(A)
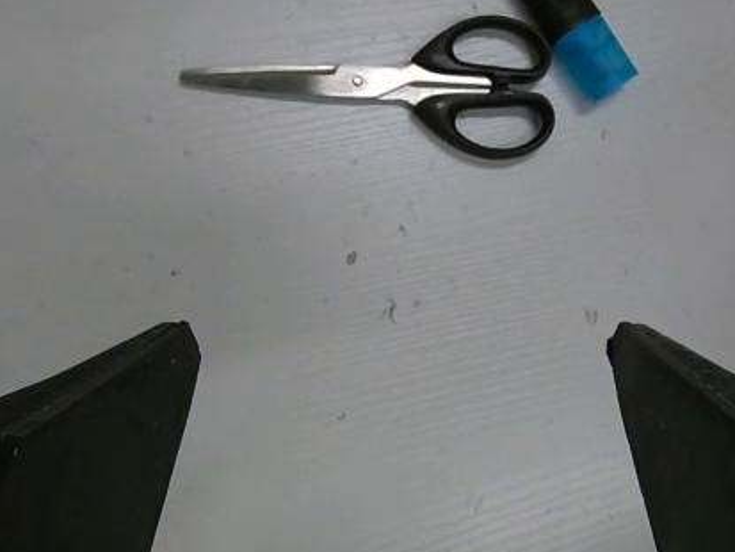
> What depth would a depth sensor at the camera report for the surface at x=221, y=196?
28.5 cm
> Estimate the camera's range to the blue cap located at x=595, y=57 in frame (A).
29.4 cm
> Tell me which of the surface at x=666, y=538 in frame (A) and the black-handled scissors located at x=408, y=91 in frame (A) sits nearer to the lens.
The surface at x=666, y=538 in frame (A)
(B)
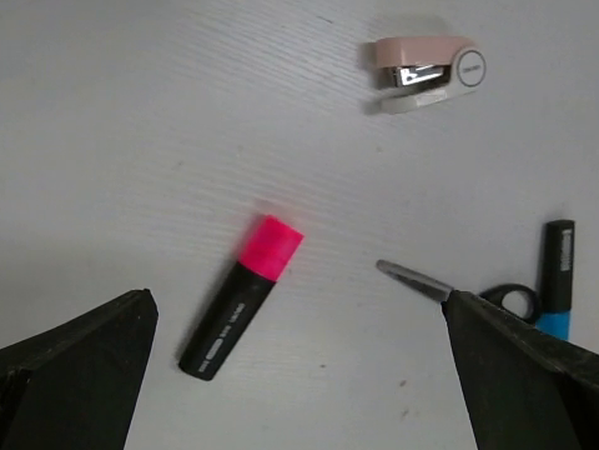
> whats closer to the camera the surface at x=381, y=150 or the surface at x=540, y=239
The surface at x=381, y=150
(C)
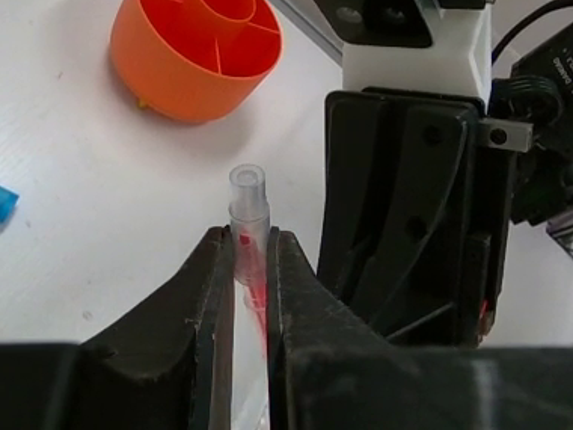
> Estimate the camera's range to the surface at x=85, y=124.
51.2 cm
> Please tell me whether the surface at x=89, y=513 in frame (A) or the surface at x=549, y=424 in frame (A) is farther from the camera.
The surface at x=549, y=424 in frame (A)
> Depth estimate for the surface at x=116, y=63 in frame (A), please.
28.5 cm
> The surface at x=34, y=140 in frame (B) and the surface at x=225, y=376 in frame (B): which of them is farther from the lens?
The surface at x=225, y=376 in frame (B)
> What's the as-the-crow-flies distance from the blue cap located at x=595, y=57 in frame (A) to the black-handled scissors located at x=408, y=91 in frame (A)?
8.3 cm
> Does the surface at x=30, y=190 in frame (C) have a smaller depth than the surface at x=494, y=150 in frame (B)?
Nope
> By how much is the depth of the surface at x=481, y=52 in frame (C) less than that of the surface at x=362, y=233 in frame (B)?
9.9 cm
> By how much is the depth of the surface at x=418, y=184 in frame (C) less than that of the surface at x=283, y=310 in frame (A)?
7.7 cm
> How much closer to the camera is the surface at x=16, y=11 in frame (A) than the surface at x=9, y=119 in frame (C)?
19.2 cm
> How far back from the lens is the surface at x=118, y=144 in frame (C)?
52.2 cm
